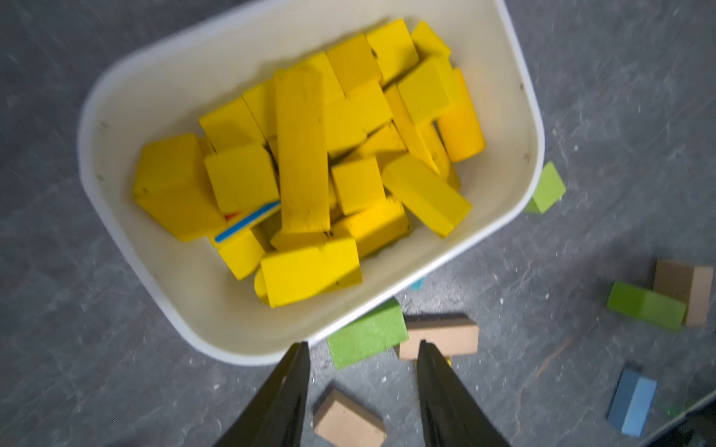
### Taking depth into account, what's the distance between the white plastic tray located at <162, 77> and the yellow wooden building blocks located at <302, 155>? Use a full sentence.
In the real scene, the white plastic tray located at <162, 77> and the yellow wooden building blocks located at <302, 155> are separated by 7.7 centimeters, point to point.

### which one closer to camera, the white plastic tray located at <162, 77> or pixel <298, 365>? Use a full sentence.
The white plastic tray located at <162, 77> and pixel <298, 365> differ in depth, and the closer of them is pixel <298, 365>.

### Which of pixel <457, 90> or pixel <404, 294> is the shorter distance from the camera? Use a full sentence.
Of pixel <404, 294> and pixel <457, 90>, the one nearer the lens is pixel <457, 90>.

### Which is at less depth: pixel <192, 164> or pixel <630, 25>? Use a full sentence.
Of pixel <192, 164> and pixel <630, 25>, the shallower in depth is pixel <192, 164>.

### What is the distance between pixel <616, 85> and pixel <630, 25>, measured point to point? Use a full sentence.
In the real scene, pixel <616, 85> and pixel <630, 25> are separated by 5.6 centimeters, point to point.

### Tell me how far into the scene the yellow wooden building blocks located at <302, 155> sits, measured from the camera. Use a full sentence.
From the viewpoint of this photo, the yellow wooden building blocks located at <302, 155> is 15.4 centimeters away.

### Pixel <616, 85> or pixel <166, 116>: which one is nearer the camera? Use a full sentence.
Measured from the camera, the closer of pixel <616, 85> and pixel <166, 116> is pixel <166, 116>.

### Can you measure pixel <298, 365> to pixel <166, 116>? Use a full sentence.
The 3D distance between pixel <298, 365> and pixel <166, 116> comes to 15.4 centimeters.

